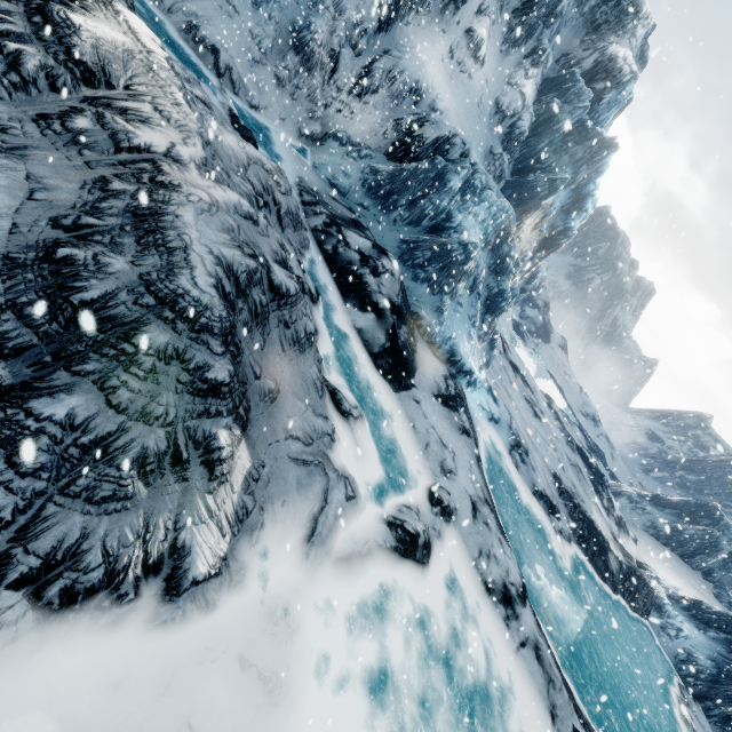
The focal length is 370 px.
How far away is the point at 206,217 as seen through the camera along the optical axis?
4871 millimetres

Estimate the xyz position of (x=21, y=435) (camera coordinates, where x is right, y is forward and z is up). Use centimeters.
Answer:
(-288, 306, -58)

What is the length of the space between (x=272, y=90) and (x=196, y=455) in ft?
47.2

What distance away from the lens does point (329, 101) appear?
15.3m

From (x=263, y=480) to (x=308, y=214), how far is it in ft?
29.1

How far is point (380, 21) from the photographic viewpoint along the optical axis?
52.7 feet

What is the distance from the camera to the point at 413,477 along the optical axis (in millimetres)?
8984

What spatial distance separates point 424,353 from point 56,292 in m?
10.0

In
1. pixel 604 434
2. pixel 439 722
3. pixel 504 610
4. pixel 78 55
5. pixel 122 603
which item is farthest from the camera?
pixel 604 434

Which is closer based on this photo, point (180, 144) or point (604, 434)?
point (180, 144)

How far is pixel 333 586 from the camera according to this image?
5535 millimetres

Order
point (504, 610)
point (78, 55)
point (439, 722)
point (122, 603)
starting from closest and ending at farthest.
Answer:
point (122, 603) → point (78, 55) → point (439, 722) → point (504, 610)

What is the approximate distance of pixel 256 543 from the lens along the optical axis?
15.6 feet

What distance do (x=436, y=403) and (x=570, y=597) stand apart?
978cm

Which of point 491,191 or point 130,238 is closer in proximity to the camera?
point 130,238

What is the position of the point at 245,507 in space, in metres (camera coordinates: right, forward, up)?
(-1.53, 4.65, -1.79)

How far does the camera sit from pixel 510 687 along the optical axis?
7832 mm

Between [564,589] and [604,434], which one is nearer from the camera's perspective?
[564,589]

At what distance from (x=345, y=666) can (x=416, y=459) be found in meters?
4.83

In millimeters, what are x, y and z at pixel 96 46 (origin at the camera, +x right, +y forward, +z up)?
(-3671, 4988, 4357)

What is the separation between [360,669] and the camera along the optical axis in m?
5.37

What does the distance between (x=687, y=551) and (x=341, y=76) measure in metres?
44.9

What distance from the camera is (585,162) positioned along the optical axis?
29.0 metres
